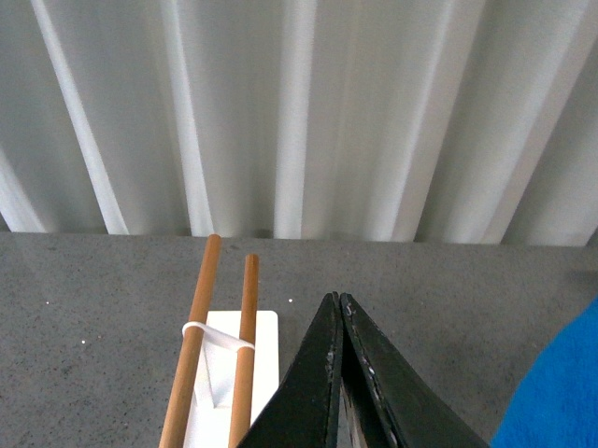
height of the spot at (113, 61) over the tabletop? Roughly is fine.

28 cm.

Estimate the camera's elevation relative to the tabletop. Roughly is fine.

38 cm.

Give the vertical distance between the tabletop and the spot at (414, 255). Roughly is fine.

0 cm.

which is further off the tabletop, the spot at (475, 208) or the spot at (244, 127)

The spot at (244, 127).

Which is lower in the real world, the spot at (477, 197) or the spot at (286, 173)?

The spot at (477, 197).

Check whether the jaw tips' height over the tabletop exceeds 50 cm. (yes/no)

No.

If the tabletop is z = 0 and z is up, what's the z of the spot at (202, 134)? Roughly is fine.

20 cm.

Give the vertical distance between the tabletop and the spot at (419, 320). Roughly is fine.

0 cm.

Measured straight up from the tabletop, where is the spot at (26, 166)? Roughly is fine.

13 cm.

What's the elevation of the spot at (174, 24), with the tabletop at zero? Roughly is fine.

33 cm.

